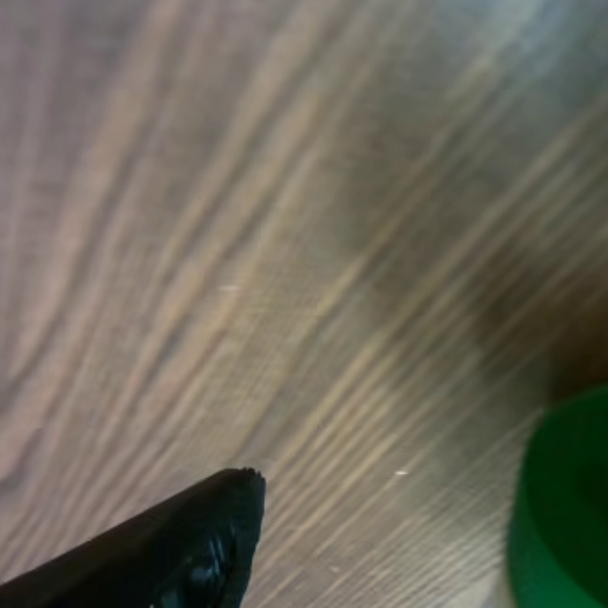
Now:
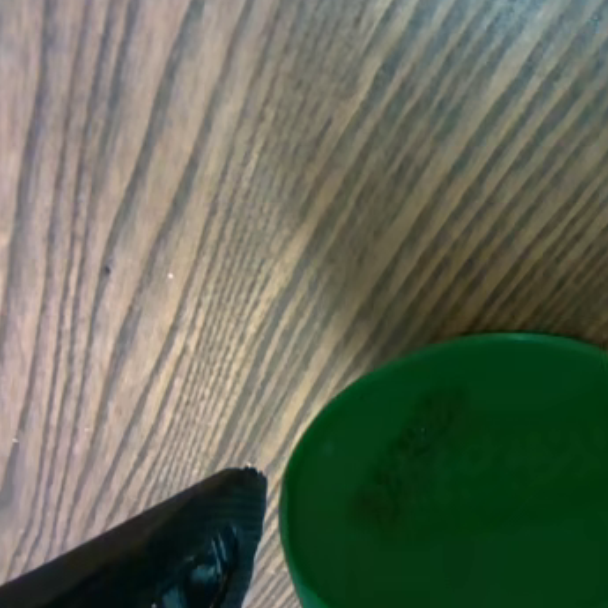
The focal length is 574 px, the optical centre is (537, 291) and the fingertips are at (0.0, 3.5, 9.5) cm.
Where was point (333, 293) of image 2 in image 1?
[375, 314]
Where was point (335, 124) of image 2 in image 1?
[401, 179]
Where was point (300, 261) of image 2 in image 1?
[351, 285]
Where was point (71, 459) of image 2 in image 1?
[92, 447]
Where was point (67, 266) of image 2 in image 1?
[134, 272]
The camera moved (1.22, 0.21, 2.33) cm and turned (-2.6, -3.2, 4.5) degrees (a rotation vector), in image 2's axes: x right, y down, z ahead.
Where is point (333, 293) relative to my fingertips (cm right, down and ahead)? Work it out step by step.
In image 1: (375, 314)
Lens distortion: small
Corrected for the turn = (375, 314) rotated by (2.6, 3.2, -4.5) degrees = (411, 299)
Parallax in x = 411 - 333 = 78 px
Pixels from centre = 411 - 537 = -126 px
Depth = (focal length × move right - pixels from centre × move ahead) / parallax = (574 × 1.22 - (-126) × 2.33) / 78 = (700.28 - (-293.58)) / 78 = 993.86 / 78 = 12.7 cm
Right of the camera = (x - centre x) × depth / focal length = (333 - 537) × 12.7 / 574 = -4.5 cm
Down from the camera = (y - centre y) × depth / focal length = (293 - 291) × 12.7 / 574 = 0.0 cm
From the fingertips = (right, down, depth) - fingertips = (-4.5, 0.0, 12.7) - (0.0, 3.5, 9.5) = (-4.5, -3.5, 3.2) cm
Would closing now pinch that exact spot? no
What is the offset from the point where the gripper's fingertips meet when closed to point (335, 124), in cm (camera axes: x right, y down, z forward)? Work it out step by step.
In image 1: (401, 179)
Lens distortion: small
Corrected for the turn = (401, 179) rotated by (2.6, 3.2, -4.5) degrees = (424, 163)
Parallax in x = 424 - 335 = 89 px
Pixels from centre = 424 - 537 = -113 px
Depth = (focal length × move right - pixels from centre × move ahead) / parallax = (574 × 1.22 - (-113) × 2.33) / 89 = (700.28 - (-263.29)) / 89 = 963.57 / 89 = 10.8 cm
Right of the camera = (x - centre x) × depth / focal length = (335 - 537) × 10.8 / 574 = -3.8 cm
Down from the camera = (y - centre y) × depth / focal length = (124 - 291) × 10.8 / 574 = -3.1 cm
From the fingertips = (right, down, depth) - fingertips = (-3.8, -3.1, 10.8) - (0.0, 3.5, 9.5) = (-3.8, -6.6, 1.3) cm
Would closing now pinch that exact spot? no
